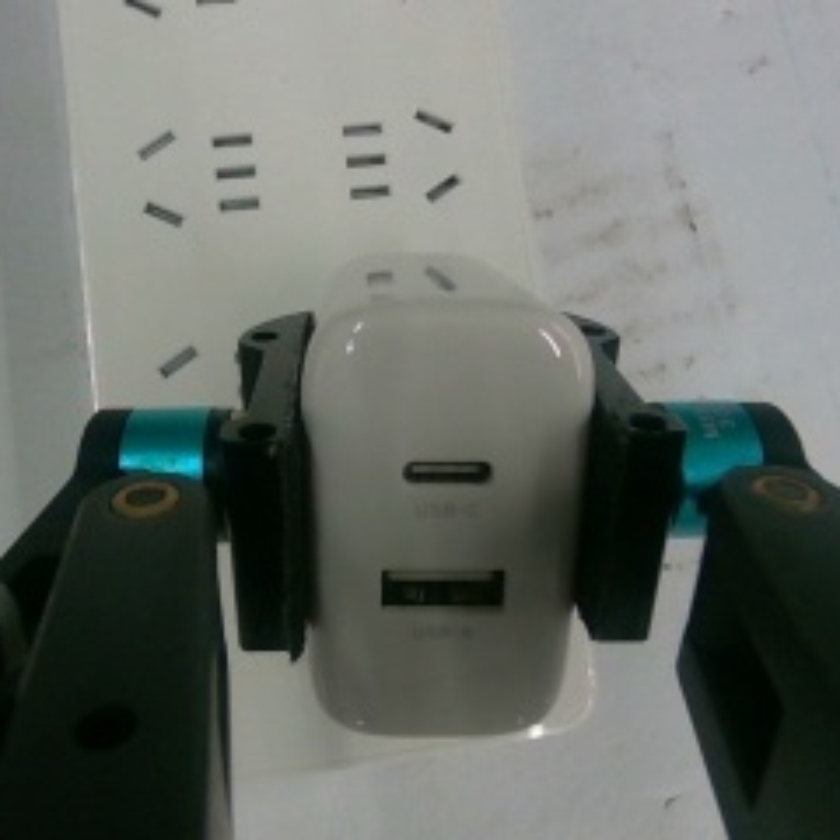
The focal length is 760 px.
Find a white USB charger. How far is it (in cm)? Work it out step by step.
Location: (442, 509)
Edges: (313, 497), (579, 497)
Span in the image = 579 - 313 = 266 px
Actual span ≈ 3.1 cm
Distance from the camera = focal length · actual span / span in the image = 760 · 3.1 / 266 = 8.9 cm
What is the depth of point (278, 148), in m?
0.146
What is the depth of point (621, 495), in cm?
8.3
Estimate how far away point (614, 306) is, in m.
0.179
